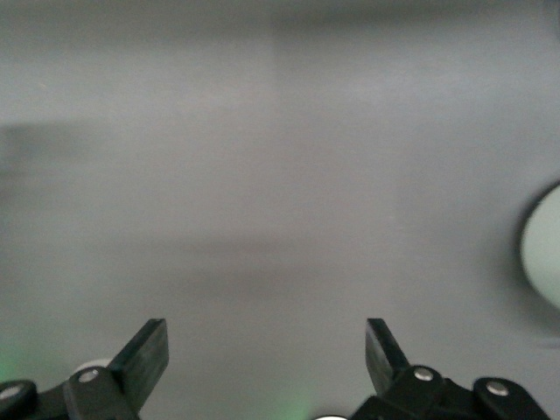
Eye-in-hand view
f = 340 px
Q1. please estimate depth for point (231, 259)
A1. 65.1 centimetres

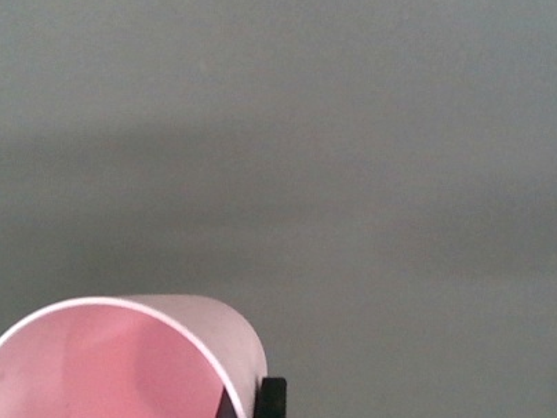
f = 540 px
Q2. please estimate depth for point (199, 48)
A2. 36.4 centimetres

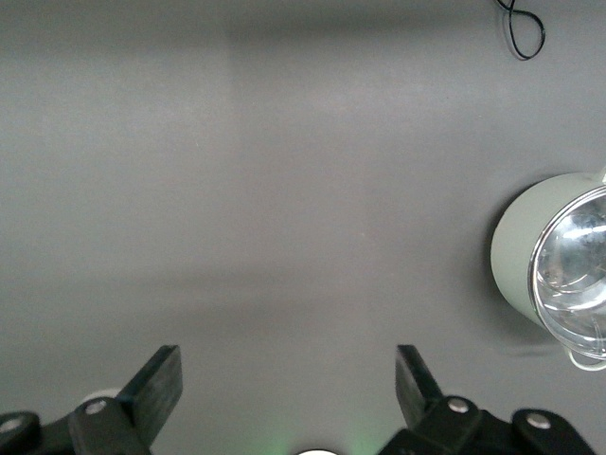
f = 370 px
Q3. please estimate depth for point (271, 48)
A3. 56.0 centimetres

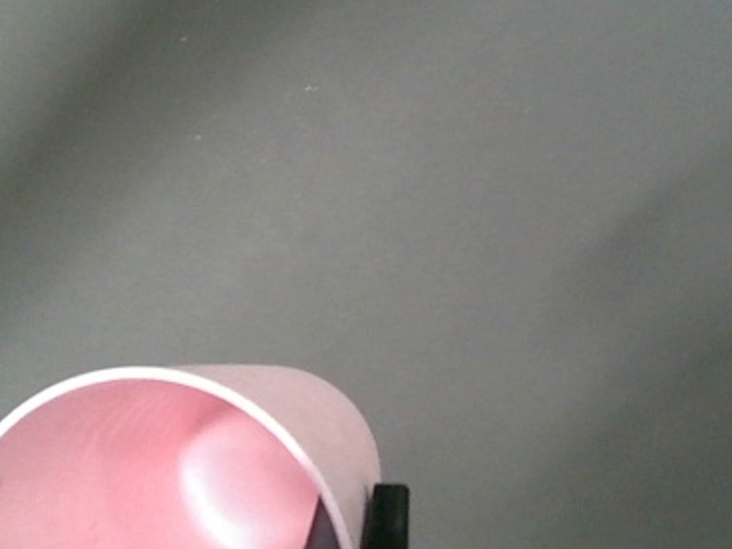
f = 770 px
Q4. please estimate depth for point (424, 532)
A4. 63.4 centimetres

